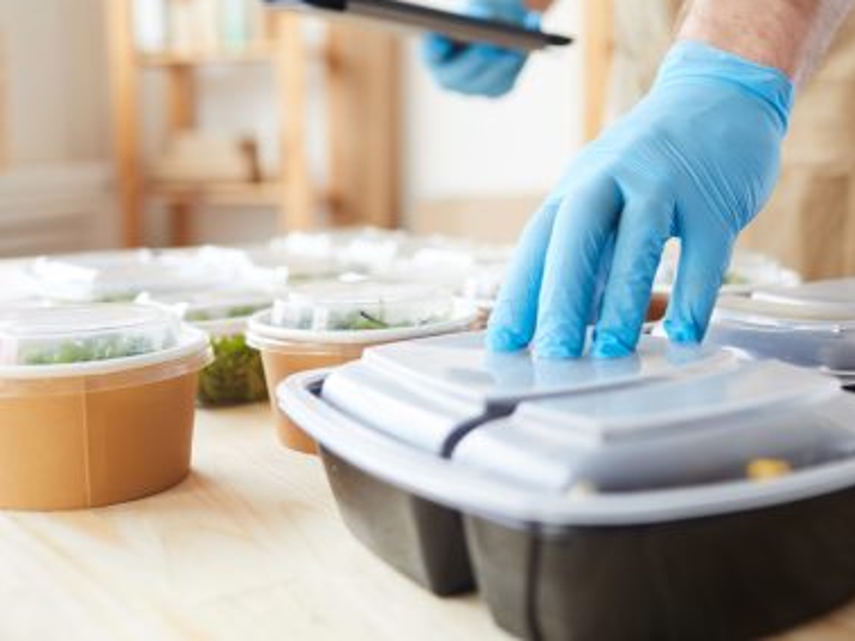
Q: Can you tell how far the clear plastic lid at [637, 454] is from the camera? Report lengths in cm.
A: ~60.5 cm
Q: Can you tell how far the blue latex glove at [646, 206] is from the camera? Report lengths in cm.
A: ~78.4 cm
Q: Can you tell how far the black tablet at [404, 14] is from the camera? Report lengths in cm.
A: ~104.8 cm
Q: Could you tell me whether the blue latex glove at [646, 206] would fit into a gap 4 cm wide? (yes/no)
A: No
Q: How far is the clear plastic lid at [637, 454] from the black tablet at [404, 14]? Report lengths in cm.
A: ~51.1 cm
